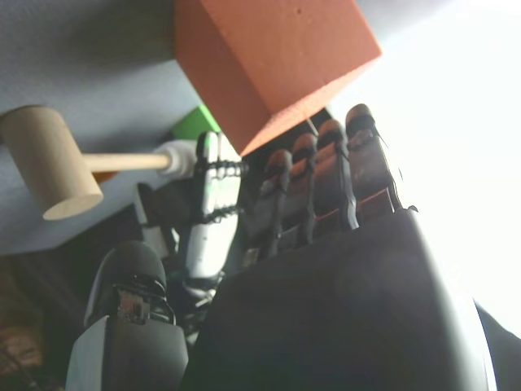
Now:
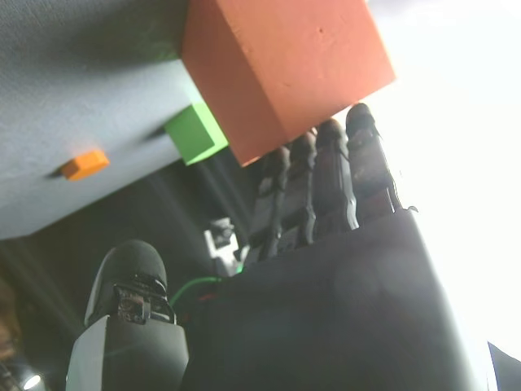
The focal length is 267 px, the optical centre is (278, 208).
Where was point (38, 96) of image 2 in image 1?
[45, 98]
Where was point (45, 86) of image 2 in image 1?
[51, 88]
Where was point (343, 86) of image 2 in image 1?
[326, 63]
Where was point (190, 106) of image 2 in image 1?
[197, 109]
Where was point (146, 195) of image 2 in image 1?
[163, 206]
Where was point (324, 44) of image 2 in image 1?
[303, 23]
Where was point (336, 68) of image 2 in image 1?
[317, 46]
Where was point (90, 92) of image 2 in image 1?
[94, 94]
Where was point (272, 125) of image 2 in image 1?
[256, 104]
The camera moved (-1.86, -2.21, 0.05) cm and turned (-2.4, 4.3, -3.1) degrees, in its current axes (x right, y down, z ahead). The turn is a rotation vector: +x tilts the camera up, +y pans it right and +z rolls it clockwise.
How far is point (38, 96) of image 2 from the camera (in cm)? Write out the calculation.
Same point in image 1: (45, 98)
Lens distortion: small
With the camera's turn undone = (45, 98) rotated by (2.4, -4.3, 3.1) degrees = (9, 62)
Parallax in y = 62 − 96 = -34 px
Pixels from centre = 62 − 208 = -146 px
Depth = (focal length × move down − pixels from centre × move ahead) / parallax = (267 × (-2.21) − (-146) × 0.05) / (-34) = (-590.07 − (-7.3)) / (-34) = -582.77 / (-34) = 17.1 cm
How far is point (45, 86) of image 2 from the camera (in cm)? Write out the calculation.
Same point in image 1: (51, 88)
Lens distortion: small
With the camera's turn undone = (51, 88) rotated by (2.4, -4.3, 3.1) degrees = (16, 51)
Parallax in y = 51 − 86 = -35 px
Pixels from centre = 51 − 208 = -157 px
Depth = (focal length × move down − pixels from centre × move ahead) / parallax = (267 × (-2.21) − (-157) × 0.05) / (-35) = (-590.07 − (-7.85)) / (-35) = -582.22 / (-35) = 16.6 cm
